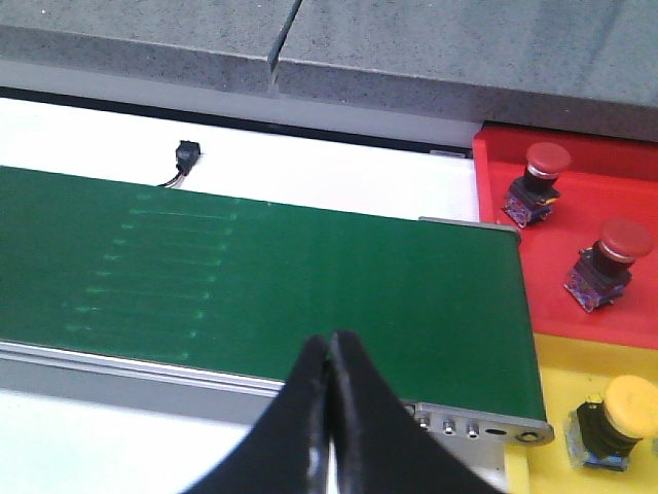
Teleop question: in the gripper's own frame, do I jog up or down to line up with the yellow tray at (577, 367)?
In the gripper frame, pointing straight at the yellow tray at (577, 367) requires the gripper to move down.
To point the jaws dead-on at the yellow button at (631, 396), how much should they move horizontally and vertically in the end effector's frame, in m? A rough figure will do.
It's 0.18 m to the right and 0.12 m down in the gripper's frame.
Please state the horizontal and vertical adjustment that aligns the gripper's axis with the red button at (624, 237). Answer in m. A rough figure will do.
To center the red button at (624, 237) on the tool axis, the gripper moves 0.22 m to the right and 0.07 m down.
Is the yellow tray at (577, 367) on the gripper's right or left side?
Right, I think.
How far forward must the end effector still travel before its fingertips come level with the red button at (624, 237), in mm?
Something like 263 mm.
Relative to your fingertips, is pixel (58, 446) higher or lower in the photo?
Pixel (58, 446) is lower in the photo.
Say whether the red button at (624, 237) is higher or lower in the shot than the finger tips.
In the shot, the red button at (624, 237) appears higher than the finger tips.
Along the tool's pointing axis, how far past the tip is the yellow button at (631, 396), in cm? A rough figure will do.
The yellow button at (631, 396) is 15 cm ahead.
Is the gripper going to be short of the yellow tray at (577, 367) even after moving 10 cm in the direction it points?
Yes.
